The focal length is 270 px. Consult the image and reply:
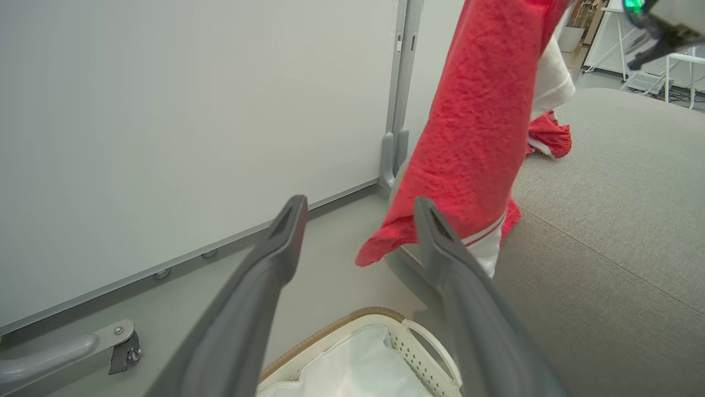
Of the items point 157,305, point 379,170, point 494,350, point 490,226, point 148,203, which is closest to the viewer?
point 494,350

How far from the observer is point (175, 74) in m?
0.447

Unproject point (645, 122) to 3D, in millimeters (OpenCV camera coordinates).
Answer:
(716, -164, 616)

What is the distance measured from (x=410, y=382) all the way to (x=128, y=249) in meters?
0.596

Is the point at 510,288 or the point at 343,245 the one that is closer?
the point at 510,288

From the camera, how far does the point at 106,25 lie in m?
0.364

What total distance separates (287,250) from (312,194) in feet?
2.271

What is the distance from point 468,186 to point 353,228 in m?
0.619

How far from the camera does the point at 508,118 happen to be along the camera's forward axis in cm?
19.8

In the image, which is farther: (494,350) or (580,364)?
(580,364)

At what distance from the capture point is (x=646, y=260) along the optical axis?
309mm

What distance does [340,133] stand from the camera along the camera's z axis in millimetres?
727

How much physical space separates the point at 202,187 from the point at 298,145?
0.235m

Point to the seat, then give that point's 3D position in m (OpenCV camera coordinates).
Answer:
(605, 221), at (0.344, 0.043, 0.352)

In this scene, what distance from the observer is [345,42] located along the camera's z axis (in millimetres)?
608

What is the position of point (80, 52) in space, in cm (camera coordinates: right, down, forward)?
(-39.2, -19.8, 36.0)

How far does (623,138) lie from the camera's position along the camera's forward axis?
528 millimetres

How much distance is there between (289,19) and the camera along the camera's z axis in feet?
1.687
